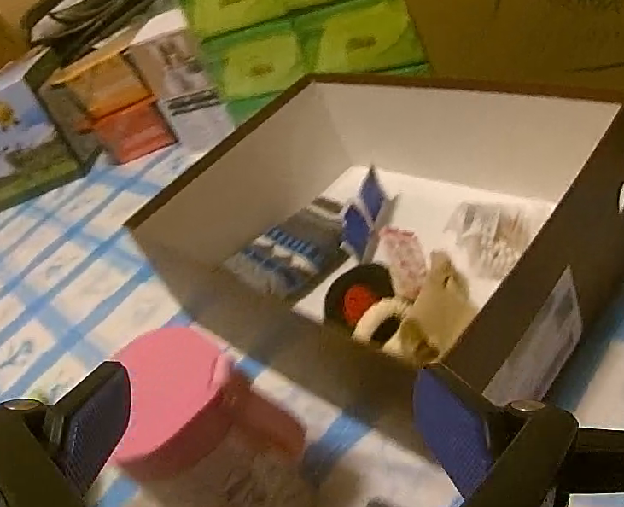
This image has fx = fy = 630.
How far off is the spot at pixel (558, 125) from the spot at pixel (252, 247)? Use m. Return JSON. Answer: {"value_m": 0.308}
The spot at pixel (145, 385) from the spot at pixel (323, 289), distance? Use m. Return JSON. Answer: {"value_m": 0.242}
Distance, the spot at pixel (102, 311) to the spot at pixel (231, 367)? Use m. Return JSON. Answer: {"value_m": 0.400}
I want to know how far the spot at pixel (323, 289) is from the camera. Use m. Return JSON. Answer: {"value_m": 0.555}
